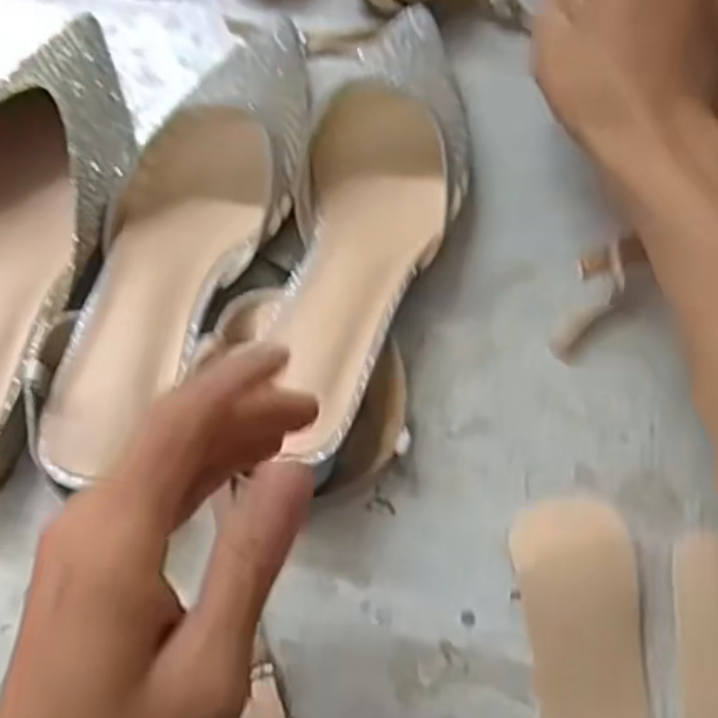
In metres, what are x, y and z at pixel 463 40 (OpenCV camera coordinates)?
(0.063, -0.194, 0.489)

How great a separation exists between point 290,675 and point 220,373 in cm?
17.0

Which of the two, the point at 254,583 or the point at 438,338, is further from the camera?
the point at 438,338

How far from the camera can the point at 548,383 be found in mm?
398

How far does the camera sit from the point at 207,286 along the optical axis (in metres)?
0.378

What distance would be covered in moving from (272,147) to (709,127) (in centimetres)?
18.9

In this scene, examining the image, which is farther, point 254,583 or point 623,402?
point 623,402

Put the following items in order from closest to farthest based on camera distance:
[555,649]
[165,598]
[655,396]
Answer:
[165,598] < [555,649] < [655,396]

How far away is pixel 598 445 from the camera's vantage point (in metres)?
0.392

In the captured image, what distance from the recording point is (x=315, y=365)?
34.9cm

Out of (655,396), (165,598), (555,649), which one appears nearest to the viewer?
(165,598)

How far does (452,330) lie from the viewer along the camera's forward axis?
15.87 inches

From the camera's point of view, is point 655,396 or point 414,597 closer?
point 414,597

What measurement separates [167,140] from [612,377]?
25.7 cm

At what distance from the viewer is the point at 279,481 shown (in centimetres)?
22.5

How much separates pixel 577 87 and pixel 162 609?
0.932 feet

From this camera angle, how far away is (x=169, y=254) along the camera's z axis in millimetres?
385

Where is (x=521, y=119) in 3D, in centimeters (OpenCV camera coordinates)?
(8.7, -12.9, 43.5)

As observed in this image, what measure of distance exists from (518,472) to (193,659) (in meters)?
0.209

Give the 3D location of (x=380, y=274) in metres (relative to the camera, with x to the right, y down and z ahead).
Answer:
(0.010, -0.039, 0.374)

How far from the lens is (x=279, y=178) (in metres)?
0.389

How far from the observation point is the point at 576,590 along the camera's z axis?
1.146 feet

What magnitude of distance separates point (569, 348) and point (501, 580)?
11.6cm
